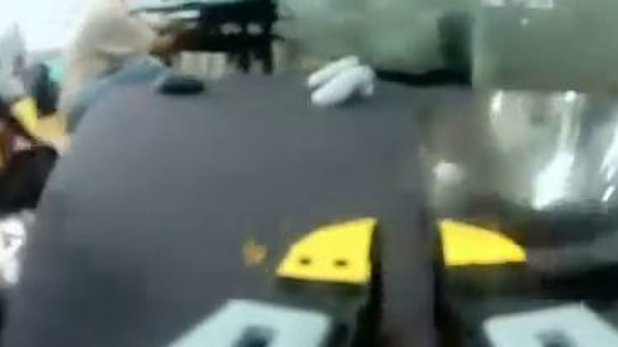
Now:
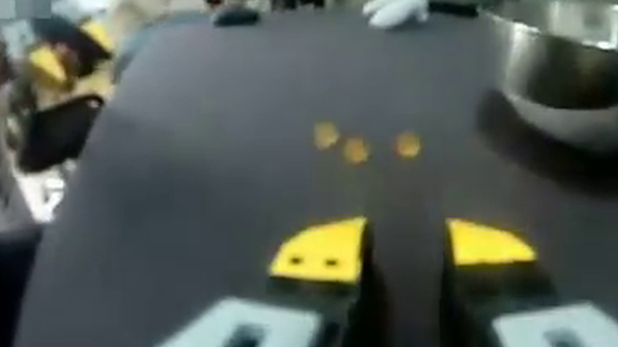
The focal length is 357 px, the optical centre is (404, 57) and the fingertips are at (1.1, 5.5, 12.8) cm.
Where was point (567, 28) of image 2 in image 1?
[512, 125]
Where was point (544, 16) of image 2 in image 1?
[486, 111]
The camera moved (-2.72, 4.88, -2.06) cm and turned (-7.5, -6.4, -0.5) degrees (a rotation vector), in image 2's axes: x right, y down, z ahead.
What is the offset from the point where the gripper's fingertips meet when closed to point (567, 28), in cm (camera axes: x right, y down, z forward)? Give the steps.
Same point in image 1: (512, 125)
Lens distortion: too large to triangulate
Depth by eye ≈ 30.1 cm
Right of the camera ≈ 14.9 cm
Down from the camera ≈ -2.7 cm
Offset = (right, down, depth) - fingertips = (14.9, -2.7, 30.1) - (1.1, 5.5, 12.8) = (13.8, -8.2, 17.3) cm
Would closing now pinch that exact spot? no
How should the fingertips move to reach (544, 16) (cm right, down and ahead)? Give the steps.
Same point in image 1: (486, 111)
Lens distortion: too large to triangulate
Depth by eye ≈ 30.7 cm
Right of the camera ≈ 12.8 cm
Down from the camera ≈ -3.8 cm
Offset = (right, down, depth) - fingertips = (12.8, -3.8, 30.7) - (1.1, 5.5, 12.8) = (11.7, -9.3, 17.9) cm
Would closing now pinch that exact spot? no
